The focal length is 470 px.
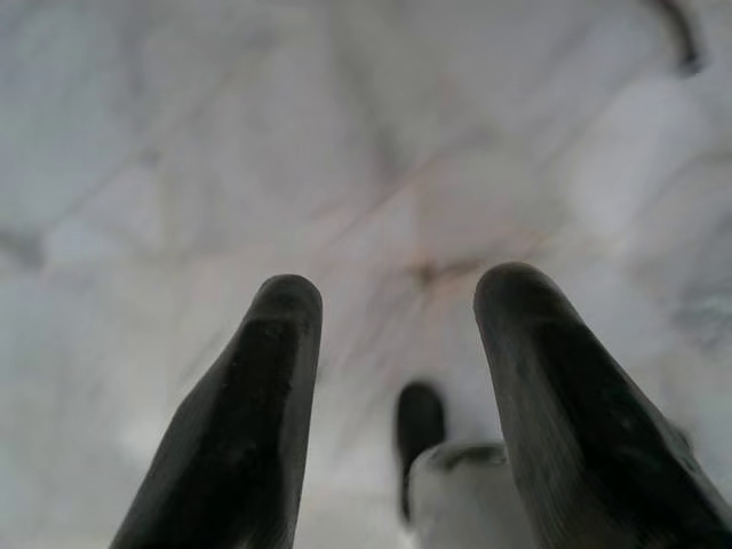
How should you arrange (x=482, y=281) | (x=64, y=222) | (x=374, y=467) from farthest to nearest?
(x=64, y=222) > (x=374, y=467) > (x=482, y=281)

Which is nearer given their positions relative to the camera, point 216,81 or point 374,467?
point 374,467

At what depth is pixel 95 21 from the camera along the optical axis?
0.811 metres

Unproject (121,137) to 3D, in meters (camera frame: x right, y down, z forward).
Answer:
(-0.422, -0.236, 0.783)

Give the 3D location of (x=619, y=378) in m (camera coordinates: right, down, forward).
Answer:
(0.036, 0.015, 0.067)

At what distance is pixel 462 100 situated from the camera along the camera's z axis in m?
0.778

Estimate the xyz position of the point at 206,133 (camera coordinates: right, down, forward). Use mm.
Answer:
(-274, -240, 774)

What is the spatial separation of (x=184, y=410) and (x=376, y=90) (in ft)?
2.570

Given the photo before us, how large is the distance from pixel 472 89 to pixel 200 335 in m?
0.593

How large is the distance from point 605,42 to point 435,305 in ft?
1.862

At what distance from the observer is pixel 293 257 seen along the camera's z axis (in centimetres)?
69.3

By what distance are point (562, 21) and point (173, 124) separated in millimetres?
698

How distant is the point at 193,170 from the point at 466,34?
52.3cm

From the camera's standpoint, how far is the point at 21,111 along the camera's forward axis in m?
0.800

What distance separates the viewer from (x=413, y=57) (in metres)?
0.796

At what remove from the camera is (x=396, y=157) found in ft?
2.406

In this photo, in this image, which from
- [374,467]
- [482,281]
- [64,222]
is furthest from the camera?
[64,222]

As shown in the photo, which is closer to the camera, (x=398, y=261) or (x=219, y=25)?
(x=398, y=261)

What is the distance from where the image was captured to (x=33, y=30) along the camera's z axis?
815 millimetres

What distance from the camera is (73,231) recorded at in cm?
76.5

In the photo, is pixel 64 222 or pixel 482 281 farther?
pixel 64 222

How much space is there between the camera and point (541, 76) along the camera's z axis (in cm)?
79.6

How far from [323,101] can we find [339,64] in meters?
0.075
